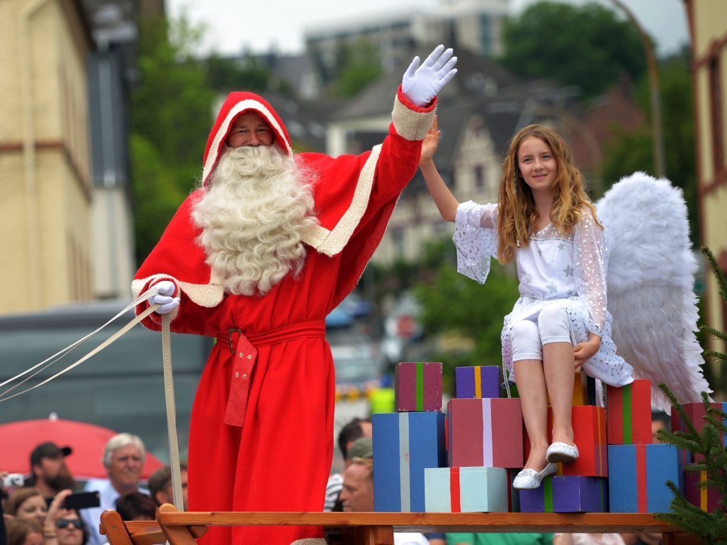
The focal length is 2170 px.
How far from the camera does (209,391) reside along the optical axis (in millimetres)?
8927

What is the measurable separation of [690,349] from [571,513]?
1402 mm

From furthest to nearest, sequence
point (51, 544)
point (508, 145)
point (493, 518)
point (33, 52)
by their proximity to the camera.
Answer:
1. point (33, 52)
2. point (51, 544)
3. point (508, 145)
4. point (493, 518)

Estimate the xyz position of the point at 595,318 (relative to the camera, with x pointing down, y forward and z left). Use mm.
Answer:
(175, 8280, -884)

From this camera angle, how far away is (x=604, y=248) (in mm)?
8577

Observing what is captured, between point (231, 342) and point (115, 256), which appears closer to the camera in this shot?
point (231, 342)

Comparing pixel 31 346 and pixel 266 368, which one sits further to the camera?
pixel 31 346

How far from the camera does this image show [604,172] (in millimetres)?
78190

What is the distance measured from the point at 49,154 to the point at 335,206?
2217 cm

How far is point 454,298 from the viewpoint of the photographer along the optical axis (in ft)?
203

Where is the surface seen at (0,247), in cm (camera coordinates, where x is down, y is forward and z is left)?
(-35, 2992, 500)

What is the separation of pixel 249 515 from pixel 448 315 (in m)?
53.7

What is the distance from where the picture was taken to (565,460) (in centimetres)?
772

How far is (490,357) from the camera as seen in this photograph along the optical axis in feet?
155

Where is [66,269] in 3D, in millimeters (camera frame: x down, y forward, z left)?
(-46, 30650, 4191)

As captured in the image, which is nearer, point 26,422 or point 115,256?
point 26,422

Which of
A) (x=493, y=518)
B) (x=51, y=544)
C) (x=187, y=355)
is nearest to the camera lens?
(x=493, y=518)

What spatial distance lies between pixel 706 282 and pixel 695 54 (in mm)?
4033

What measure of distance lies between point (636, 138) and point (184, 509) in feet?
218

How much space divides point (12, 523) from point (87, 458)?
154 inches

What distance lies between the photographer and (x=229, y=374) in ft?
29.2

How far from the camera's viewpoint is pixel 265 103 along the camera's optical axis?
30.4 ft

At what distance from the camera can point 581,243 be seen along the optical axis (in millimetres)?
8489
